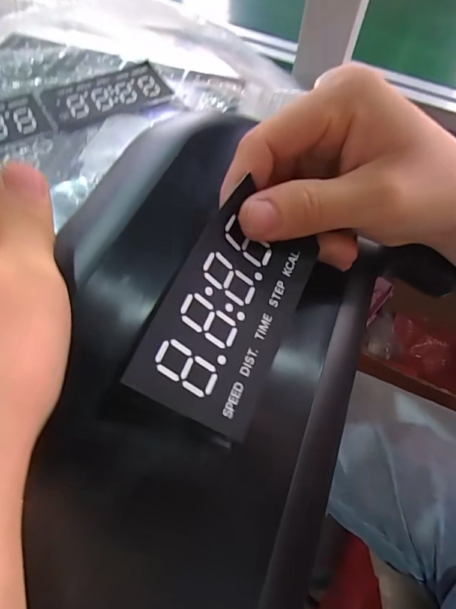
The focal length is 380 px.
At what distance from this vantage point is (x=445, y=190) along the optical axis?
5.75 inches

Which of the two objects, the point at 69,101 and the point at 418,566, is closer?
the point at 69,101

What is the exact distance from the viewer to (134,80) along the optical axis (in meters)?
0.296

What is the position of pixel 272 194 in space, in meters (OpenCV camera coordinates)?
(0.018, -0.043, 0.148)

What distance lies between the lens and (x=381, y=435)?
35.7 centimetres

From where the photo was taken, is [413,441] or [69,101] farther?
[413,441]

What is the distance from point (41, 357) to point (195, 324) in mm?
53

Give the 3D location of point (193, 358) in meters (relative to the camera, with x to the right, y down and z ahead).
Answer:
(-0.012, 0.019, 0.135)

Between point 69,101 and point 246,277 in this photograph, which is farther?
point 69,101

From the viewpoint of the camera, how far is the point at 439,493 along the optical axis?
0.334 metres

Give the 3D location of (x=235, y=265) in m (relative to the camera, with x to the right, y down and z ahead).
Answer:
(0.003, -0.016, 0.151)

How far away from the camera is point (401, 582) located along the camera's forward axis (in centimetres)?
39.1

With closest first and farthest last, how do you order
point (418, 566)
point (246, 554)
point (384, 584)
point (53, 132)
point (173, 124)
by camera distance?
point (246, 554) → point (173, 124) → point (53, 132) → point (418, 566) → point (384, 584)

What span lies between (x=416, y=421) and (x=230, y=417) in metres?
0.305

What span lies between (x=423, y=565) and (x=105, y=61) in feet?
1.709

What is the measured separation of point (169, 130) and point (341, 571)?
1.653 feet

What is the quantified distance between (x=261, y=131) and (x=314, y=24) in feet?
0.976

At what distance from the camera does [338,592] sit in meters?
0.428

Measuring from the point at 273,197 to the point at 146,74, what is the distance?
223 millimetres

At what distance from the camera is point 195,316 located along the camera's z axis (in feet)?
0.452

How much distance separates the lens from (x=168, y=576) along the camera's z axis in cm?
14.8

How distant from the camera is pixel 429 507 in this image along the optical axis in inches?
13.06

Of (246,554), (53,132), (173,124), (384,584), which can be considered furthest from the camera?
(384,584)
